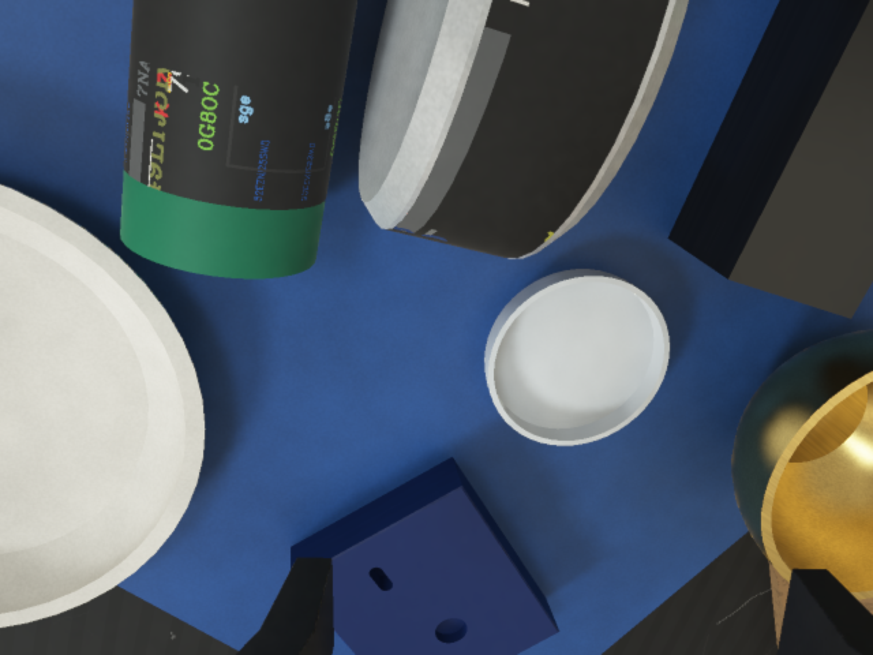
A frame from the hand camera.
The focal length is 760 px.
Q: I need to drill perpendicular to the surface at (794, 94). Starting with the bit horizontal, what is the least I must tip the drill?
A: 0°
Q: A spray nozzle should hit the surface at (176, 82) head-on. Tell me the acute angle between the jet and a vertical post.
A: 27°
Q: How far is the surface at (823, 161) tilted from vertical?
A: 90°
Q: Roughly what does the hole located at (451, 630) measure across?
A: 0.4 inches
